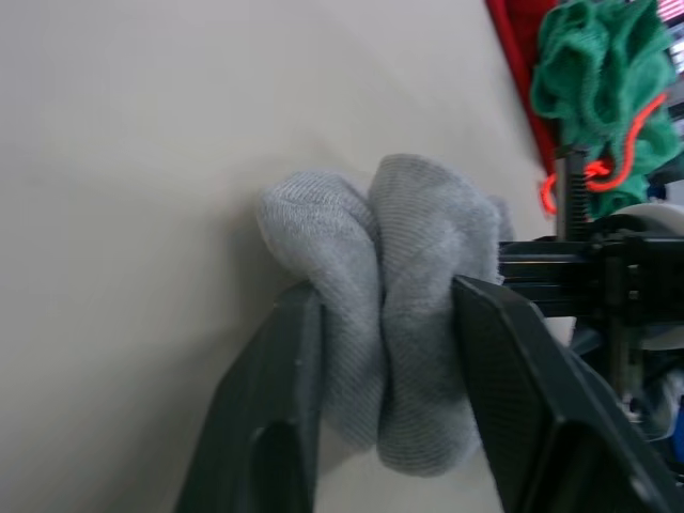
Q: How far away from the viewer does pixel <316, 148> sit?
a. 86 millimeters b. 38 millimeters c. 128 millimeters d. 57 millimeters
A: c.
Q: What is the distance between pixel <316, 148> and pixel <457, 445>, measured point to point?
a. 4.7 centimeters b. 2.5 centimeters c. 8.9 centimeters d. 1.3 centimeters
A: c.
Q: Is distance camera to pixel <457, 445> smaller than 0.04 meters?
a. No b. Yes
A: a.
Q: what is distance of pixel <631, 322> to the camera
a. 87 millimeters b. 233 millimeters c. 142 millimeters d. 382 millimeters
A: c.
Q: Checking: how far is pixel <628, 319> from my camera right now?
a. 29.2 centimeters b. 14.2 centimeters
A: b.
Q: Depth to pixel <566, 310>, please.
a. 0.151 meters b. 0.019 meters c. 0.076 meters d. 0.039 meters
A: a.
